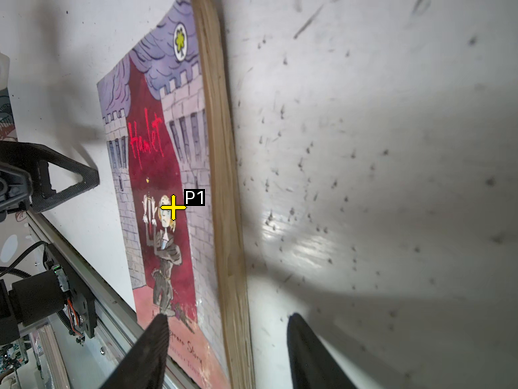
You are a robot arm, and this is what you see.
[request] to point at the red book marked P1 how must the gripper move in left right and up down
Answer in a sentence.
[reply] Move 3.1 centimetres left and 2.2 centimetres up to align with the red book marked P1.
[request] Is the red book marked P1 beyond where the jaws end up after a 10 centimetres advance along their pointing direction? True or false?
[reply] False
